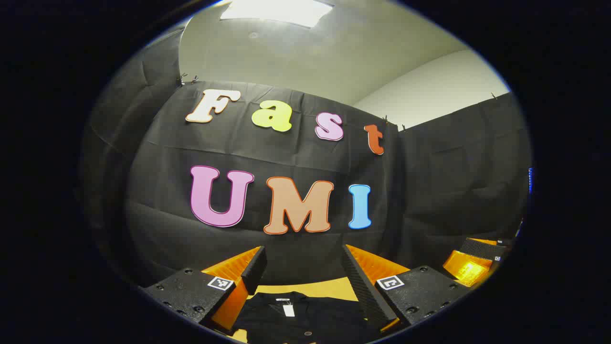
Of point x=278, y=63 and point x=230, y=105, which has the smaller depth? The closer one is point x=230, y=105.
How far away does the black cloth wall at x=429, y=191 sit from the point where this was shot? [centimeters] 65.5 cm from the camera.
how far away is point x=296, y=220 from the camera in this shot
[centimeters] About 67.0 cm.
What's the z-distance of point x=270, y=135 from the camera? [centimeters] It's 77.3 cm away.
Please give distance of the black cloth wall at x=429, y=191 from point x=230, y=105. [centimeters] About 132.7 cm, straight-line.
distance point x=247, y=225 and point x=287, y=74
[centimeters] That's roughly 229.2 cm.
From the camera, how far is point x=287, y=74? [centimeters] Roughly 180.2 cm from the viewpoint.
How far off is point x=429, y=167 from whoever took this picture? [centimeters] Somewhere near 69.2 cm.
